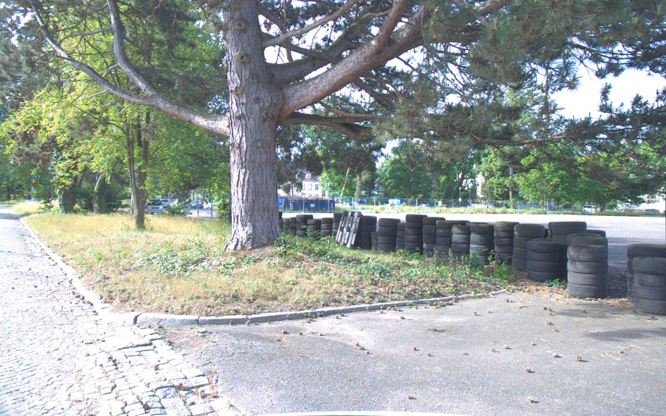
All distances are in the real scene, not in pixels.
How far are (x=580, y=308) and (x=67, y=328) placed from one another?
7.04 meters

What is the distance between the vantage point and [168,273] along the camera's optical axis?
9.40 metres

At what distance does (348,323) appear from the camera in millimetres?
7126

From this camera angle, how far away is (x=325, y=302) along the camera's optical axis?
7.83m

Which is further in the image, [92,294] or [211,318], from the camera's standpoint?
[92,294]

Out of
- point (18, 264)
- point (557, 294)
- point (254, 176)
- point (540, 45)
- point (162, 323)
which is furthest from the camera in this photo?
point (18, 264)

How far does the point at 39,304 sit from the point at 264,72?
559 cm

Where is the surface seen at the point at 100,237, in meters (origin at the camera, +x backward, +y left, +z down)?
(-18.03, 7.66, 1.00)

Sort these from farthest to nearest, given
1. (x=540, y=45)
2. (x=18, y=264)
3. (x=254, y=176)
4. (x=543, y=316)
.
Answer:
(x=18, y=264) → (x=254, y=176) → (x=543, y=316) → (x=540, y=45)

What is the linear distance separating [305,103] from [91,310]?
5.31 metres

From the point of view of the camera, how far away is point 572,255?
30.7 feet

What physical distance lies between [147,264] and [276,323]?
518 centimetres

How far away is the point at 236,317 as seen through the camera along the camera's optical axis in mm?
6970

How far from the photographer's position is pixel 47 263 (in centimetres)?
1399

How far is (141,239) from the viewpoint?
1726 centimetres

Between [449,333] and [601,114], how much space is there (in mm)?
7666

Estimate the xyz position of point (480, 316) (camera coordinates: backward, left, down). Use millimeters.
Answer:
(-7528, -1916, 1436)

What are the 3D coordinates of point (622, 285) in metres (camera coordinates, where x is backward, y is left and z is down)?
(-10.34, -5.24, 1.42)

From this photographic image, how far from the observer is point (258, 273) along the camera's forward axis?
886 centimetres

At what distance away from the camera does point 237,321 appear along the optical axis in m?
6.89

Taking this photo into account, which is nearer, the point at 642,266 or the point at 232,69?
the point at 642,266

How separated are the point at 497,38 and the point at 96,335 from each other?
5.39 m

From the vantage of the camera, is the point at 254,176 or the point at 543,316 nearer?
the point at 543,316
